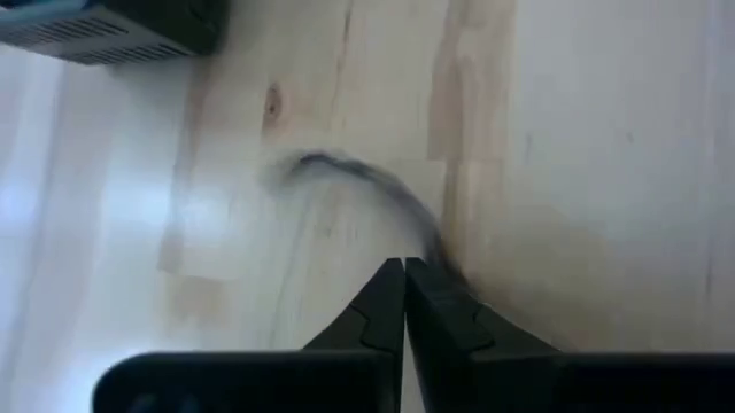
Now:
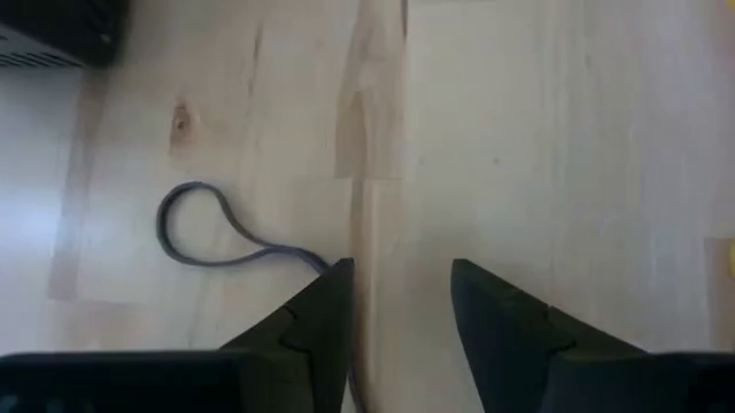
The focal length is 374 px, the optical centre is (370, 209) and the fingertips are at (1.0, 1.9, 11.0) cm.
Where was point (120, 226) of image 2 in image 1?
[217, 206]
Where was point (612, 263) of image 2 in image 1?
out of view
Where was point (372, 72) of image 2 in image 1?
[473, 40]
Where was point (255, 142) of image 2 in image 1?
[342, 124]
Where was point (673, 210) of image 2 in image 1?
out of view
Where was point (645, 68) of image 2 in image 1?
out of view
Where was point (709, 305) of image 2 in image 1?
out of view
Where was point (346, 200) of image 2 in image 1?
[438, 183]
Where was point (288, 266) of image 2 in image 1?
[372, 252]
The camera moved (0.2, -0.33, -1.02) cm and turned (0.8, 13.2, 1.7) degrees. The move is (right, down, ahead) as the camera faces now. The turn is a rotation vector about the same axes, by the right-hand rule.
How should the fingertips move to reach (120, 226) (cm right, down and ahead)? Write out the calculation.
Match in image 1: (217, 206)
Lens distortion: small, but the shift is too small to rely on once the turn is undone
Depth ≈ 13.7 cm
Right of the camera = (x − centre x) × depth / focal length = (120 − 370) × 13.7 / 374 = -9.2 cm
Down from the camera = (y − centre y) × depth / focal length = (226 − 209) × 13.7 / 374 = 0.6 cm
From the fingertips = (right, down, depth) − fingertips = (-9.2, 0.6, 13.7) − (1.0, 1.9, 11.0) = (-10.2, -1.3, 2.7) cm
Between the fingers? no
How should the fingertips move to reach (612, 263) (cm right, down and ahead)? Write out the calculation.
Match in image 1: out of view, so can't triangulate
Depth ≈ 10.9 cm
Right of the camera = (x − centre x) × depth / focal length = (612 − 370) × 10.9 / 374 = 7.1 cm
Down from the camera = (y − centre y) × depth / focal length = (263 − 209) × 10.9 / 374 = 1.6 cm
From the fingertips = (right, down, depth) − fingertips = (7.1, 1.6, 10.9) − (1.0, 1.9, 11.0) = (6.1, -0.3, -0.1) cm
Between the fingers? no
